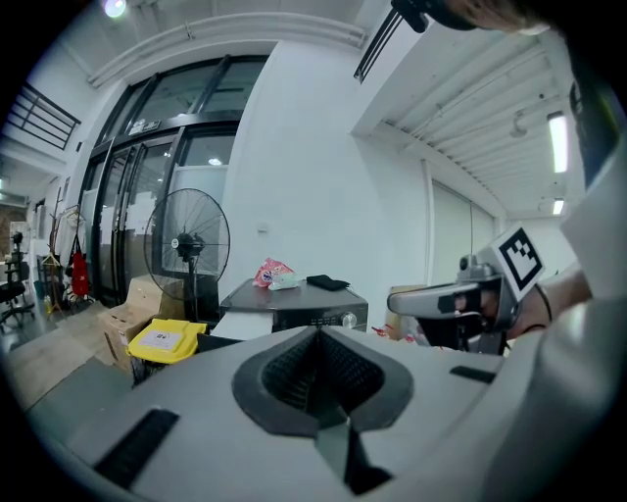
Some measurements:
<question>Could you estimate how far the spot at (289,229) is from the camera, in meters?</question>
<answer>Roughly 1.286 meters from the viewpoint.</answer>
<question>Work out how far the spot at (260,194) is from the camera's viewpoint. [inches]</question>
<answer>It's about 48.3 inches away.</answer>
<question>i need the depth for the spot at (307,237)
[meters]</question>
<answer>Its depth is about 1.319 meters.</answer>
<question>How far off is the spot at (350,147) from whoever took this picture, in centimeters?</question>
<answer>The spot at (350,147) sits about 139.9 centimeters away.</answer>
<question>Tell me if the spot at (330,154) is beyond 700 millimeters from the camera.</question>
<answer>Yes.</answer>
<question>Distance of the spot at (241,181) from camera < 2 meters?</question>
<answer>Yes.</answer>
